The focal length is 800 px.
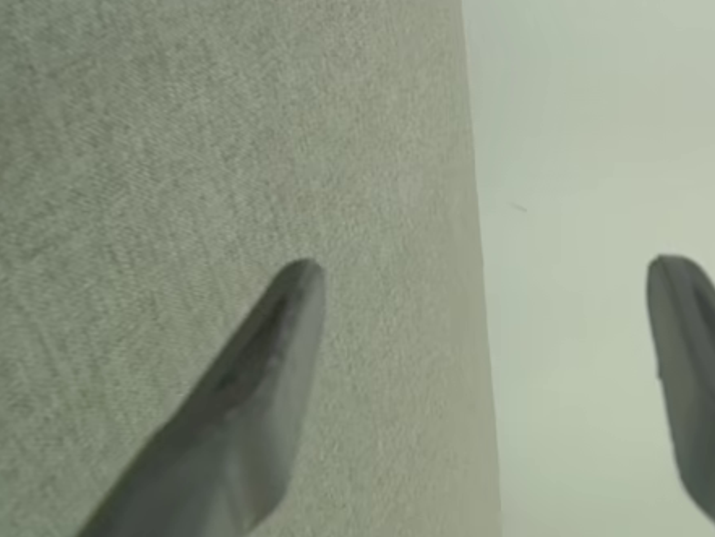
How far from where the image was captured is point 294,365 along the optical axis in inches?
3.82

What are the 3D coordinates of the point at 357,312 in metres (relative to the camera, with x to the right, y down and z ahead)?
(0.001, 0.015, 0.279)

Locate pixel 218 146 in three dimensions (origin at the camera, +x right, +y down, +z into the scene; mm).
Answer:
(-32, -29, 194)

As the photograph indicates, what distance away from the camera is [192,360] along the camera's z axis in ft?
0.618

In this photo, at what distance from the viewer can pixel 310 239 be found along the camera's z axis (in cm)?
24.1

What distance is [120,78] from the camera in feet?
0.534

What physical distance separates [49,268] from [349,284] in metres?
0.132

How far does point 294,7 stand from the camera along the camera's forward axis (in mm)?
228

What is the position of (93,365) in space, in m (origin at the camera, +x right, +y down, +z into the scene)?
(-0.050, 0.019, 0.162)

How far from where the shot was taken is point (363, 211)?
28.4 cm

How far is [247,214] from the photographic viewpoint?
0.207 metres

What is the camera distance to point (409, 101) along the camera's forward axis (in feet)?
1.093

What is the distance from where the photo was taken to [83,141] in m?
0.155

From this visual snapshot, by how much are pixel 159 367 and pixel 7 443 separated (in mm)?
39
